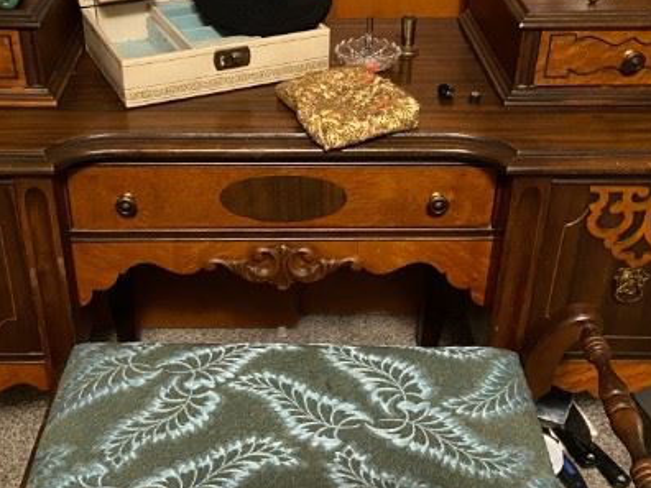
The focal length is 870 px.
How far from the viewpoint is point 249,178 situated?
1.18 m

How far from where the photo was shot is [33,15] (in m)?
1.16

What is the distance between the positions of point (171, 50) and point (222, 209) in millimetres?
269

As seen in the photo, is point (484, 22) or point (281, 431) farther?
point (484, 22)

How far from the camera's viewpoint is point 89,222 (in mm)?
1221

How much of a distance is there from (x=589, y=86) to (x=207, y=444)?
0.73m

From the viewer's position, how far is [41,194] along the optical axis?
115cm

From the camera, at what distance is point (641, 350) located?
4.47 feet

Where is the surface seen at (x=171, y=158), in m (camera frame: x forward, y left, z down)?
(1.15, 0.21, -0.11)

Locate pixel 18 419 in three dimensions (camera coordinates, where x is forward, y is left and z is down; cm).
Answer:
(175, 62, 36)

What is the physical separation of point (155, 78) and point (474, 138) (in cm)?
44

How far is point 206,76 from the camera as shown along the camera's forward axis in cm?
122

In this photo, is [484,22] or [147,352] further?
[484,22]

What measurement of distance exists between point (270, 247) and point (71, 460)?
40 cm

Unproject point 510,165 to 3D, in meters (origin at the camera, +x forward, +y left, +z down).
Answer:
(1.15, -0.24, -0.10)

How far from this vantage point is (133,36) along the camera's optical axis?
4.49 feet

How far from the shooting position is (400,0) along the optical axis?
155cm

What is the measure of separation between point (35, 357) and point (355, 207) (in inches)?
21.3

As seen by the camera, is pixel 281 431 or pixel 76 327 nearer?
pixel 281 431

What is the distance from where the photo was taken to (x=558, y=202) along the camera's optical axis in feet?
3.92

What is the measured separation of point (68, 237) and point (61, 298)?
0.09 m
